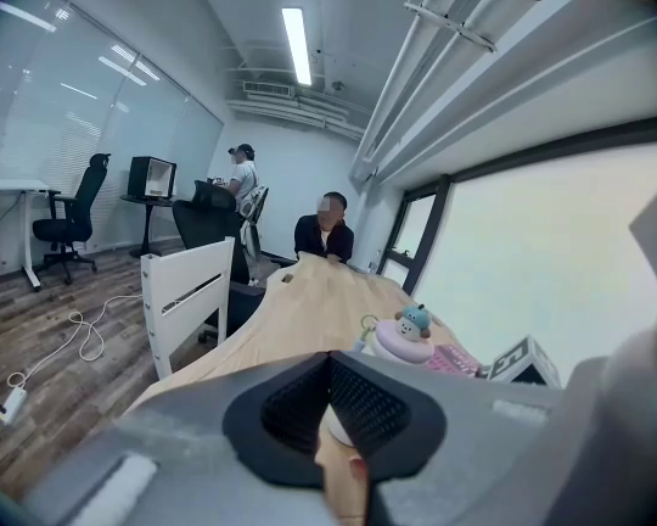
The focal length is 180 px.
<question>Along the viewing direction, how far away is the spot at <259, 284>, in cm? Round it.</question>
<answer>The spot at <259, 284> sits about 223 cm away.</answer>
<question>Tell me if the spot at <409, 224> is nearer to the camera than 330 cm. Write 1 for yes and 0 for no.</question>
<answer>1</answer>
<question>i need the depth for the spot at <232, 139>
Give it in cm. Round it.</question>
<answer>I'd say 295 cm.</answer>
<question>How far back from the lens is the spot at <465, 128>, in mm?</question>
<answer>About 824 mm.</answer>
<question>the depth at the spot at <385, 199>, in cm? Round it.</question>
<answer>Looks like 231 cm.</answer>
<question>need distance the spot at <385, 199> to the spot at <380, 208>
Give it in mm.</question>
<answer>Close to 147 mm.</answer>
